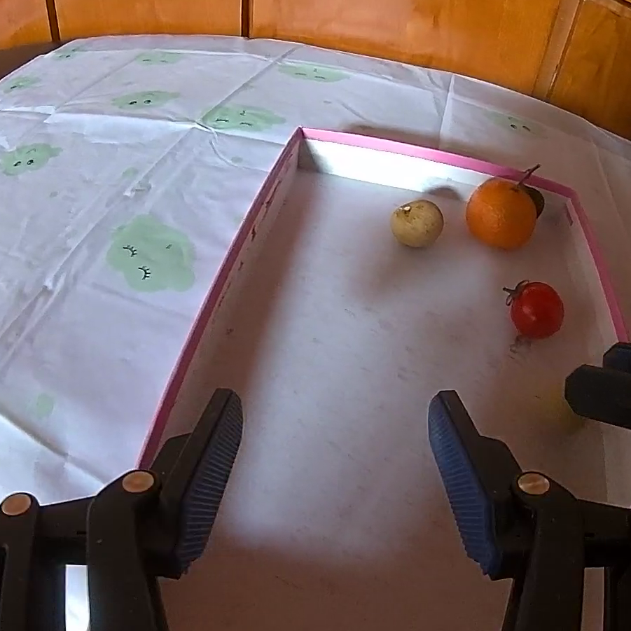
- width of the pale round fruit @ (416, 224): 2.8 cm
- est. distance the pale round fruit @ (416, 224) to the red tomato @ (537, 306): 7.5 cm
- the pale round fruit @ (416, 224) range from camera: 22.1 cm
